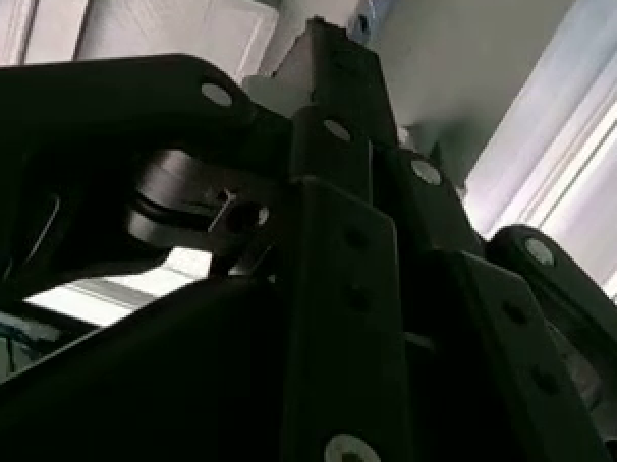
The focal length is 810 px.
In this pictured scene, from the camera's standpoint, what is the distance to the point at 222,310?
0.087m

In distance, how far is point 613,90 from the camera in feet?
0.771

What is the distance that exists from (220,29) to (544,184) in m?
0.115

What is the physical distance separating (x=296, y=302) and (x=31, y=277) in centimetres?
3.7

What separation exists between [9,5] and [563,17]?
15.2cm

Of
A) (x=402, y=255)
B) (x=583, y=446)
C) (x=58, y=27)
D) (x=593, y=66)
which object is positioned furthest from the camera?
(x=593, y=66)

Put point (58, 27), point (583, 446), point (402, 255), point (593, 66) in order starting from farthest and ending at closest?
point (593, 66) > point (58, 27) > point (402, 255) > point (583, 446)

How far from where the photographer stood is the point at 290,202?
101 mm

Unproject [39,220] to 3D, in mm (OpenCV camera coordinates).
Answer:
(-33, -1, 97)

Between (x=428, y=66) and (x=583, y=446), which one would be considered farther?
(x=428, y=66)

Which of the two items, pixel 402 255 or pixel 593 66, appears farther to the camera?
pixel 593 66

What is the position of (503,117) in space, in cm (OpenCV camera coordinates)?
(5.7, -3.3, 23.5)

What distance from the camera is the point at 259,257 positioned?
0.361 feet

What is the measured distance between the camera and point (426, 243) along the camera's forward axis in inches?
4.43

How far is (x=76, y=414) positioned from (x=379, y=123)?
0.084 meters

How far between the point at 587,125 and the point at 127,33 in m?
0.138

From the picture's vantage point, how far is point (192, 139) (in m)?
0.107

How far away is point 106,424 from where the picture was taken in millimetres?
70

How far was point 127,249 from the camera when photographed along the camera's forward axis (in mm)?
112

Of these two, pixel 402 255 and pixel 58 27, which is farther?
pixel 58 27

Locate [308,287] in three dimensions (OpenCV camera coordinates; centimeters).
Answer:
(0.0, 0.6, 8.6)

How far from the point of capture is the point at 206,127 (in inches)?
4.24

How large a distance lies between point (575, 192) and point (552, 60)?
4.9 cm
